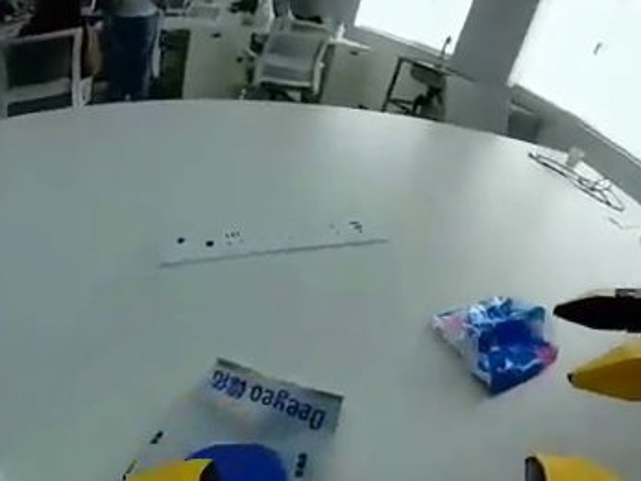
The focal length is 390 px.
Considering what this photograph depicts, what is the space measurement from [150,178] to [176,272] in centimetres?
21.5

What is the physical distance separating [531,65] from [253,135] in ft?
8.193

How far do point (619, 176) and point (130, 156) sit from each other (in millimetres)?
2415

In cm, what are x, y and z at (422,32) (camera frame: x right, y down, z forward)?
(88.0, -200.1, 322.6)

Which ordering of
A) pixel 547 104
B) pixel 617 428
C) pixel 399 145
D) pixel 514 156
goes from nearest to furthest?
pixel 617 428 → pixel 399 145 → pixel 514 156 → pixel 547 104

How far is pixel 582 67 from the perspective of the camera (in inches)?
77.02

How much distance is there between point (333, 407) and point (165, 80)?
3.218 meters

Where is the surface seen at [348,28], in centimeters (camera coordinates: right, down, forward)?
(24.6, -252.0, 412.5)

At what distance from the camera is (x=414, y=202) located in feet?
2.067

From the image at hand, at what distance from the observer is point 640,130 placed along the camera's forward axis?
1.675 m

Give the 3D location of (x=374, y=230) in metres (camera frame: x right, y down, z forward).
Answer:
(0.072, -0.014, 0.522)

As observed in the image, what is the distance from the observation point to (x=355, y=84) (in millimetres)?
3267

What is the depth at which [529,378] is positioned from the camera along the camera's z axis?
34.4 cm

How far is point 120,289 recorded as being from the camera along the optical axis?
0.341 meters

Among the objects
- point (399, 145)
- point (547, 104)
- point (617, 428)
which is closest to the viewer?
point (617, 428)

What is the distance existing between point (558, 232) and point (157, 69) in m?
2.869

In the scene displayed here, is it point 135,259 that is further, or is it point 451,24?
point 451,24

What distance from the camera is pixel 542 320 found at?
1.277ft

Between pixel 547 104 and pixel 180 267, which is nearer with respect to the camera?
pixel 180 267

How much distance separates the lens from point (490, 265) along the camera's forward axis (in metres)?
0.518

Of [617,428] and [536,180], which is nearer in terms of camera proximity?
[617,428]

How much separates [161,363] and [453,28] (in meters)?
3.487

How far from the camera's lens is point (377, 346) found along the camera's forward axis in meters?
0.349
